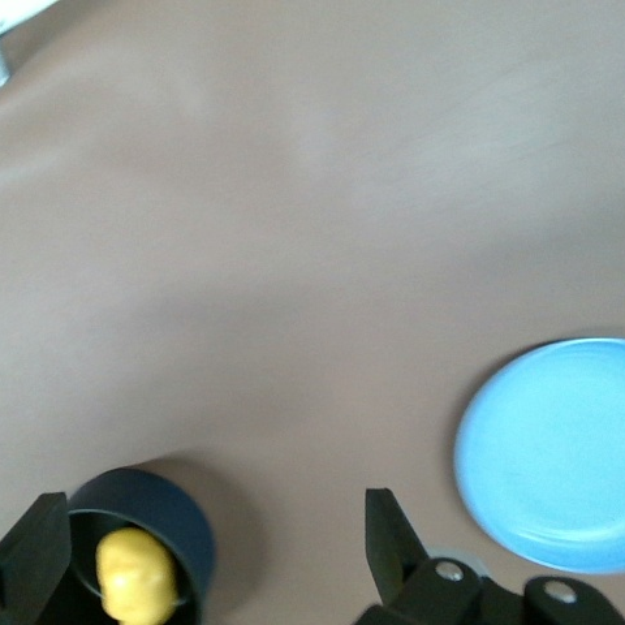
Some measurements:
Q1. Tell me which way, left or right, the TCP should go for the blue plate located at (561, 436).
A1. It's right for the blue plate located at (561, 436).

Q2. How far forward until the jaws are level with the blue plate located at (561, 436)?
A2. 9.4 in in the pointing direction.

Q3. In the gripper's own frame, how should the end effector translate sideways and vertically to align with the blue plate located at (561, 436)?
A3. Shift 10.6 in to the right and 2.7 in down.

